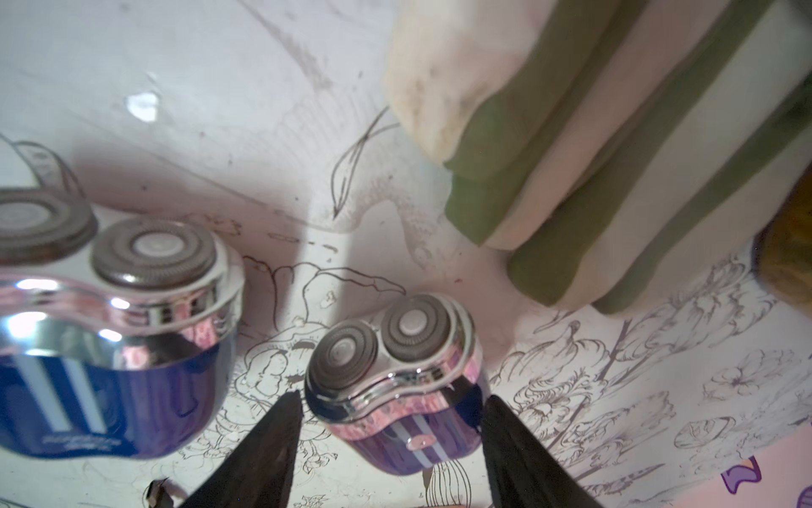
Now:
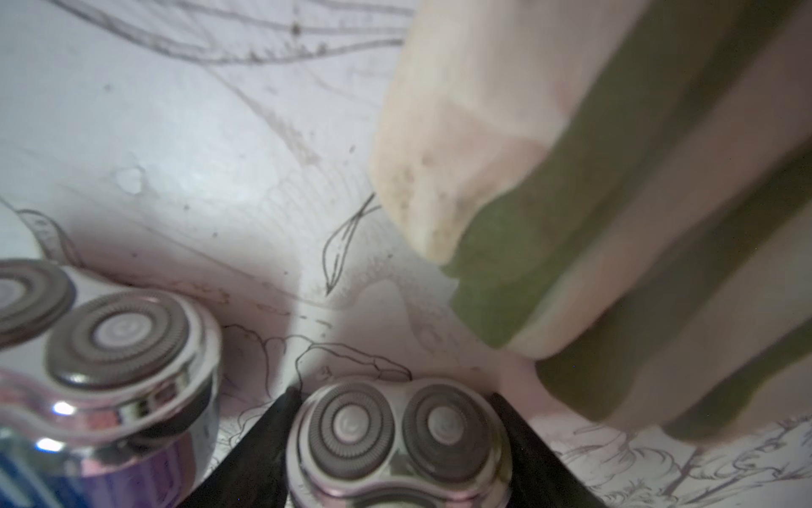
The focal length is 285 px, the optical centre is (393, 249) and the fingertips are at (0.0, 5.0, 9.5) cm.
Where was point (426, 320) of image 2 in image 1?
[420, 238]
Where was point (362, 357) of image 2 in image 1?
[364, 279]
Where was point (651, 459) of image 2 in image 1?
[589, 349]
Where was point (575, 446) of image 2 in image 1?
[534, 344]
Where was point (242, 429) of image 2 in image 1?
[248, 368]
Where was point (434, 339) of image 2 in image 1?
[425, 255]
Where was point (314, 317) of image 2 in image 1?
[321, 242]
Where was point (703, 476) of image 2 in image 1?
[625, 359]
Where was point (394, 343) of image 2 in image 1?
[392, 263]
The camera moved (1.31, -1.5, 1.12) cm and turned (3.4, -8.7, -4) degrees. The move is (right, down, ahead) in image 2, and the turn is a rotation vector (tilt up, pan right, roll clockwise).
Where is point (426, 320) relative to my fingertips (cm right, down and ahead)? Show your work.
Same point in image 1: (420, 238)
Lens distortion: small, but non-square pixels can throw off triangulation
Depth: about 7.8 cm
Right of the camera = (x - centre x) * depth / focal length = (426 - 393) * 7.8 / 285 = 0.9 cm
Down from the camera = (y - centre y) * depth / focal length = (320 - 249) * 7.8 / 285 = 1.9 cm
From the fingertips = (right, down, depth) - fingertips = (0.9, 1.9, 7.8) - (0.0, 5.0, 9.5) = (0.9, -3.1, -1.7) cm
Is that point where the fingertips would close? no
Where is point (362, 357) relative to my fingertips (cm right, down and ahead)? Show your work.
Same point in image 1: (364, 279)
Lens distortion: small, but non-square pixels can throw off triangulation
Depth: about 8.5 cm
Right of the camera: about -0.9 cm
Down from the camera: about 3.0 cm
From the fingertips = (right, down, depth) - fingertips = (-0.9, 3.0, 8.5) - (0.0, 5.0, 9.5) = (-0.9, -2.0, -1.0) cm
Is that point where the fingertips would close? no
